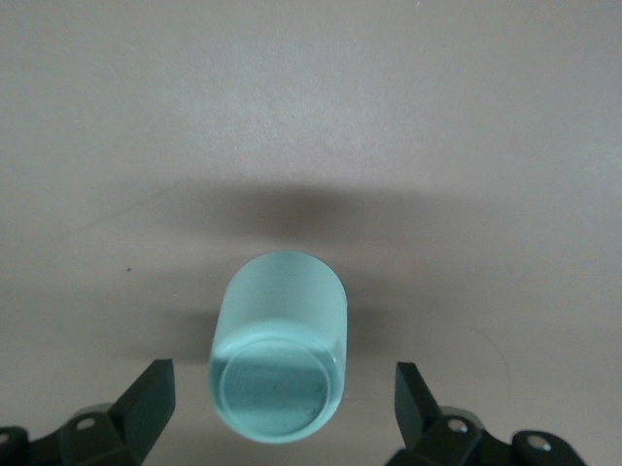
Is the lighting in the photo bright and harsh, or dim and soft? The lighting is fairly dim and soft, with blurry shadows on the surface.
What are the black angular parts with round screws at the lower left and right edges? They are the fingers of the gripper.
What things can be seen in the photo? A cup, two gripper fingers and a pale surface
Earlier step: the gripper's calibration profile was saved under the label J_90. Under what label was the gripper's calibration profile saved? The calibration profile was saved under the label J_90.
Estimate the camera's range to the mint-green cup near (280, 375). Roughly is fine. ~15 cm.
